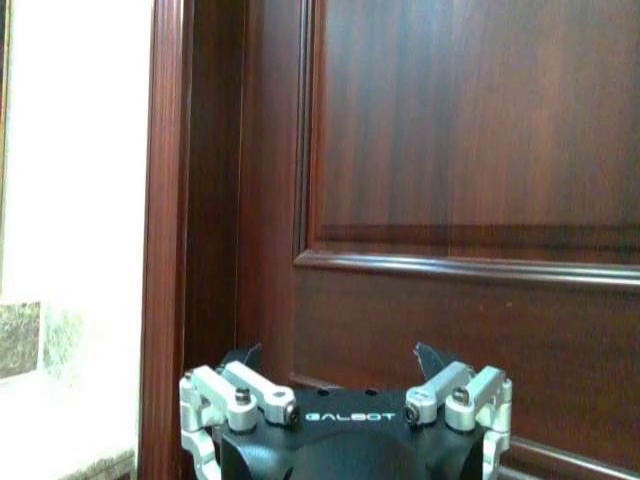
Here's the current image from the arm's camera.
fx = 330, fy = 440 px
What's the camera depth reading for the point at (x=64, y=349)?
Maybe 0.624 m.
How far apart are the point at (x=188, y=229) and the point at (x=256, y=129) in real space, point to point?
That's roughly 0.169 m.
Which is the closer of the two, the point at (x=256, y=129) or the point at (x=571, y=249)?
That would be the point at (x=571, y=249).
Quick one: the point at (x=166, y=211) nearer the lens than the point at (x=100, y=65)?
Yep
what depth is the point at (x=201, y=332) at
0.499 m, roughly.
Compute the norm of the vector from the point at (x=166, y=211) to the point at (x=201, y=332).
Estimated: 0.146 m.
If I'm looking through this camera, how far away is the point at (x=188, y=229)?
The camera is 0.480 m from the point at (x=188, y=229).
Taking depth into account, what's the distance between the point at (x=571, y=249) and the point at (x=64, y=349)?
My estimate is 0.817 m.
